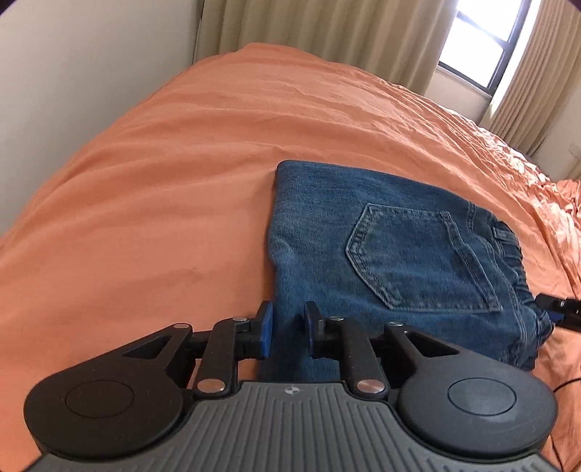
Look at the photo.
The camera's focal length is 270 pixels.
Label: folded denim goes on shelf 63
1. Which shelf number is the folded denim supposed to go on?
It should go on shelf 63.
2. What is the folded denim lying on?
The orange bed sheet.
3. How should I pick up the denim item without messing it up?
Slide support underneath it and lift it gently so the folds stay in place.
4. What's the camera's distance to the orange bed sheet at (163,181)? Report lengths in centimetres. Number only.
24.2
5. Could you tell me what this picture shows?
A folded dark blue denim garment with a pocket lies on a bed with an orange sheet, with a black gripper in the foreground and curtains by a window behind.
